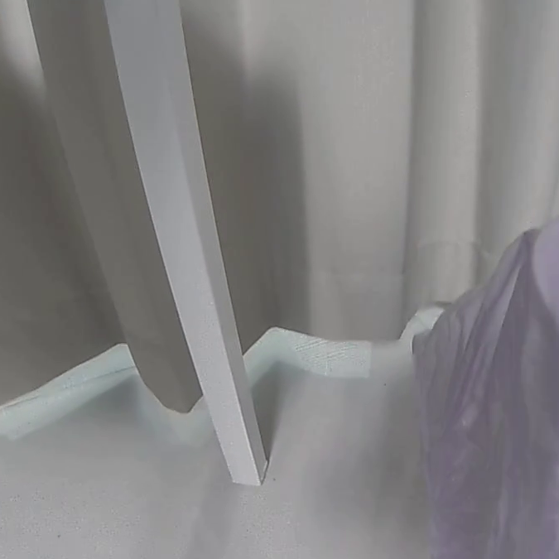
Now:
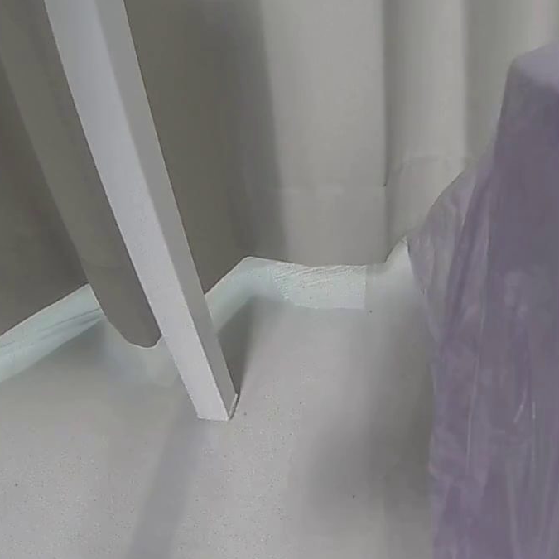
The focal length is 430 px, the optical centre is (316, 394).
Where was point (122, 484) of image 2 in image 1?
[161, 538]
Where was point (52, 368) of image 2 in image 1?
[86, 422]
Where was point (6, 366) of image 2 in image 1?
[39, 416]
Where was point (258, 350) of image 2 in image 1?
[285, 417]
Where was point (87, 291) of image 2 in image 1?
[123, 350]
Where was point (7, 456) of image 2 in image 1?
[46, 505]
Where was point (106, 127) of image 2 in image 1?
[180, 241]
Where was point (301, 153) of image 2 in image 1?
[328, 241]
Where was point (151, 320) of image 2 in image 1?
[188, 388]
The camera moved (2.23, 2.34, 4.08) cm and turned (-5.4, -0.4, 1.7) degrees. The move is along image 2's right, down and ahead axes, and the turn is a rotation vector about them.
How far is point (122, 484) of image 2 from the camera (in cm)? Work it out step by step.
Same point in image 1: (161, 538)
Lens distortion: too large to triangulate
Estimated depth ≈ 29.4 cm
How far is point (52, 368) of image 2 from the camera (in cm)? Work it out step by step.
Same point in image 1: (86, 422)
Lens distortion: too large to triangulate
Estimated depth ≈ 39.5 cm
